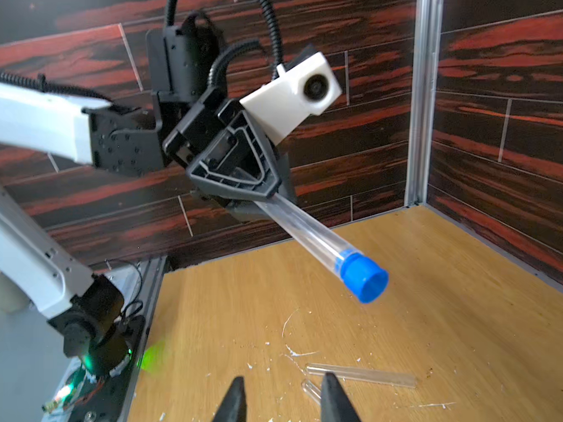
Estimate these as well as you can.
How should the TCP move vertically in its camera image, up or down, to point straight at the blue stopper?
up

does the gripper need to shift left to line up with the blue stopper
no

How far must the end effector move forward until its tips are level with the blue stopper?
0.03 metres

